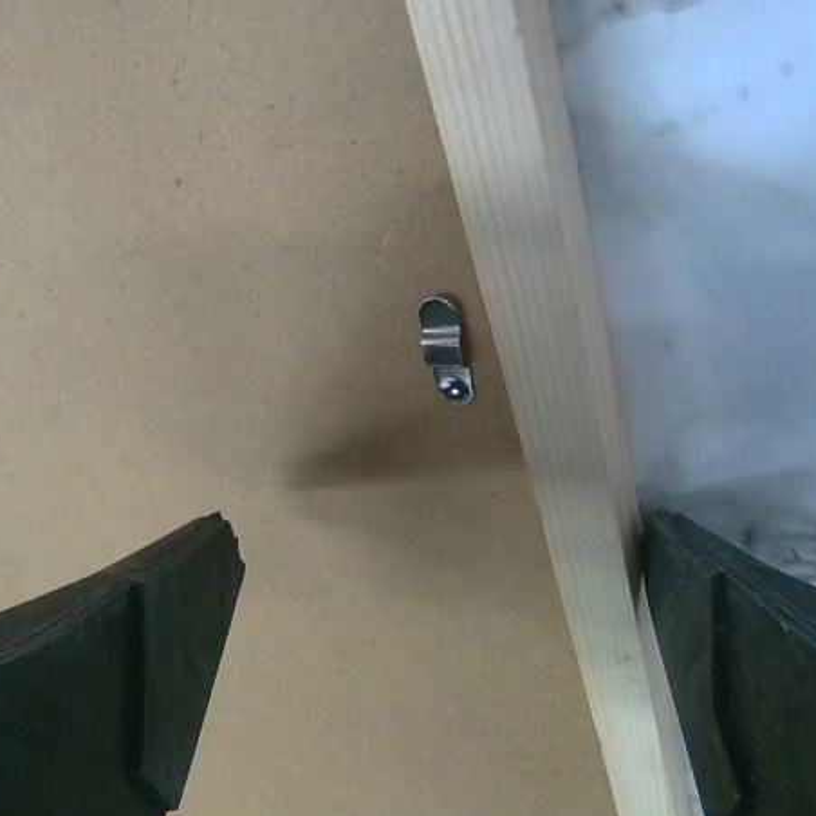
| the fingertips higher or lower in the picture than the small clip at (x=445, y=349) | lower |
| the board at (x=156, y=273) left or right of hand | left |
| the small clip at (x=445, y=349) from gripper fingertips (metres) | 0.038 |
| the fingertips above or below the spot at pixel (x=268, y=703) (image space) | above |
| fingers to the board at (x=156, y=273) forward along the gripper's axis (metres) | 0.049 |
